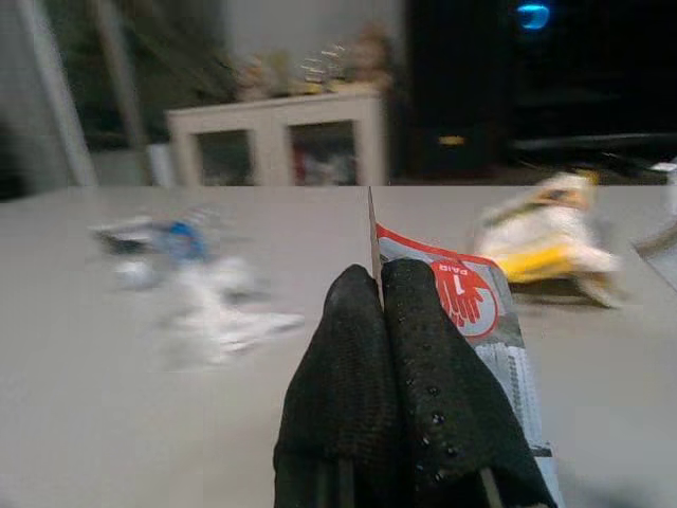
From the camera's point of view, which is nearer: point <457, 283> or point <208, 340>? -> It's point <457, 283>.
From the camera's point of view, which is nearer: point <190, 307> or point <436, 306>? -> It's point <436, 306>.
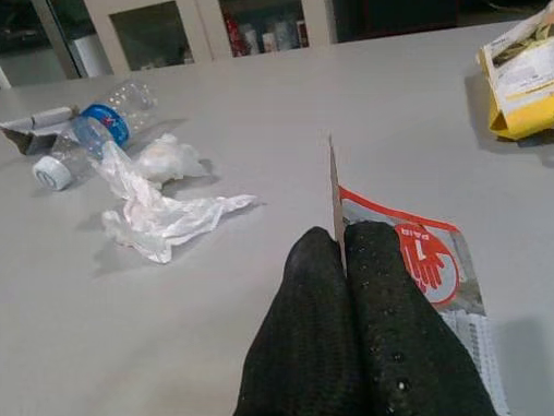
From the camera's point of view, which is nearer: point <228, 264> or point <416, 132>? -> It's point <228, 264>.
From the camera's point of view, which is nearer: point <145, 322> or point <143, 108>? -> It's point <145, 322>.
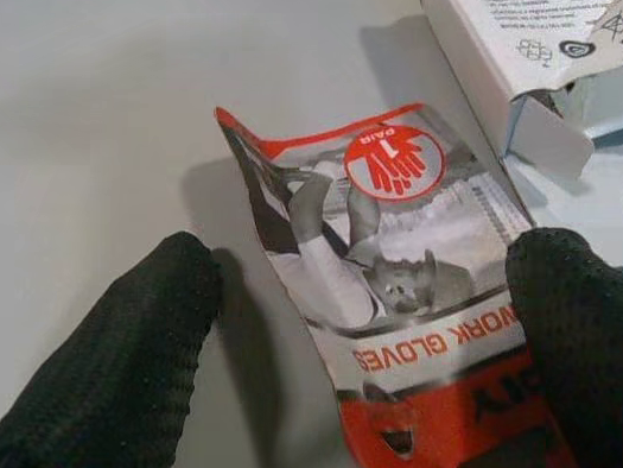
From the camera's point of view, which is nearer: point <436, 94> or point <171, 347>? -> It's point <171, 347>.
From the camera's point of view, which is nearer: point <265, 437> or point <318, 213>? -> It's point <265, 437>.
